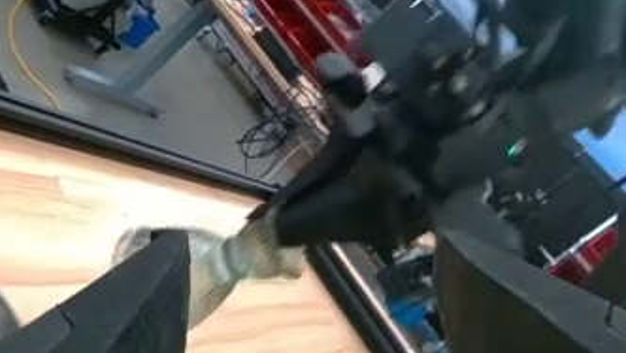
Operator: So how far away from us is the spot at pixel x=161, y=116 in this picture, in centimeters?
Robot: About 331.9 centimeters.
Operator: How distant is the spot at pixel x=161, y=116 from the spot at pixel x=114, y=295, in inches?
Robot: About 132.4 inches.
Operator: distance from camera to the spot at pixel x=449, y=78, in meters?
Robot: About 0.281 meters.
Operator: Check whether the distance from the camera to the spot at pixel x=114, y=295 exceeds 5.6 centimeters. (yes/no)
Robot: Yes.
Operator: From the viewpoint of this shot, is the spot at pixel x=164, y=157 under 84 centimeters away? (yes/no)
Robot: Yes.
